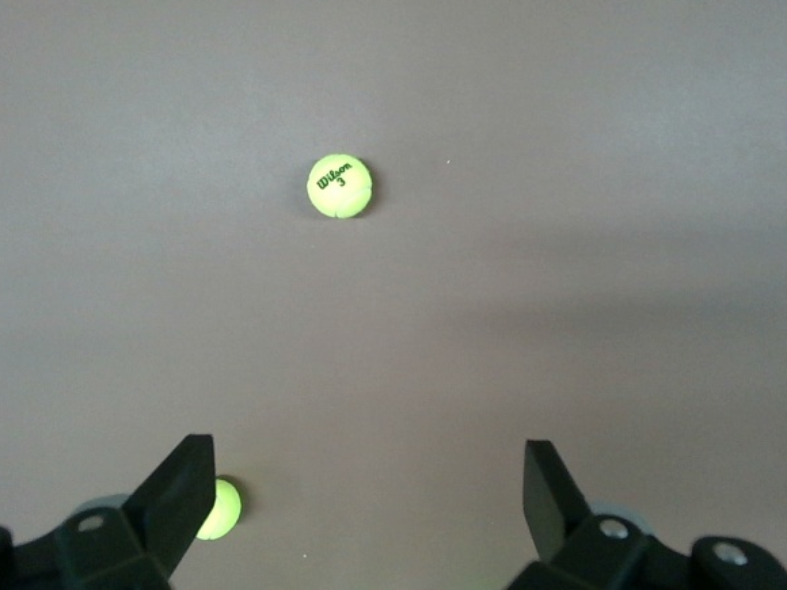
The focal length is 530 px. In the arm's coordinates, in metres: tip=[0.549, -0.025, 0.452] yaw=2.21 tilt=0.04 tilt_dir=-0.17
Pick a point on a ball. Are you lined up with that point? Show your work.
Ball: pixel (339, 179)
Going straight down, the gripper lands at: (406, 278)
Gap right in the picture ≈ -0.065 m
Gap up in the picture ≈ 0.112 m
Picture right, in the arm's axes = (cos(yaw), sin(yaw)) = (cos(2.21), sin(2.21)) = (-0.597, 0.803)
Picture up, in the arm's axes = (-sin(yaw), cos(yaw)) = (-0.803, -0.597)
Move = gap right × picture right + gap up × picture up = -0.065 × (-0.597, 0.803) + 0.112 × (-0.803, -0.597) = (-0.051, -0.119) m
New position = tip + move = (0.549, -0.025) + (-0.051, -0.119) = (0.498, -0.144) m
Distance to move = √((-0.051)² + (-0.119)²) = 0.129 m
Lined up (within 0.02 m)? 0.129 ≥ 0.02, so no
